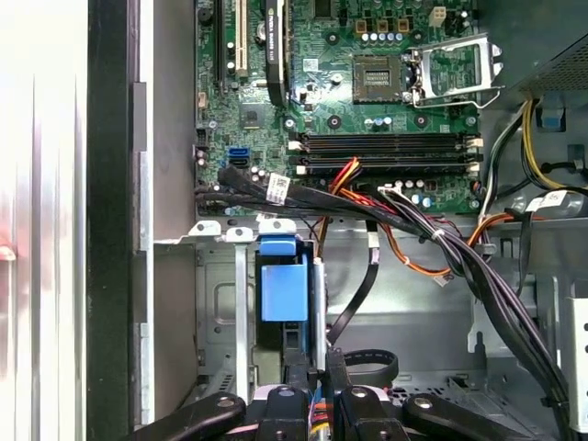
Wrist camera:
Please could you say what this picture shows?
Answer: It shows the inside of an open desktop computer case, with a green motherboard, bundled cables and a black gripper at the bottom edge.
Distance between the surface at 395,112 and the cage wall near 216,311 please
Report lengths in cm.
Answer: approximately 23.4cm
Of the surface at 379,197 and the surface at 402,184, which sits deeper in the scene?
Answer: the surface at 402,184
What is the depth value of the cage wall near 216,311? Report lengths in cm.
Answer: approximately 32.2cm
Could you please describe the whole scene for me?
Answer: The photo looks down into an open metal computer case with a green circuit board at the top and an open, empty processor socket on it. A thick bundle of black cables, with some orange, red and yellow wires, runs across the middle and down the right side. Below the board there is a bright blue part in a metal bay, and black gripper fingers reach in from the bottom edge.
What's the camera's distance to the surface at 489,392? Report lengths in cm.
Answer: approximately 29.8cm
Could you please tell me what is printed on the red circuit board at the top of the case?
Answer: The circuit board is green, not red.
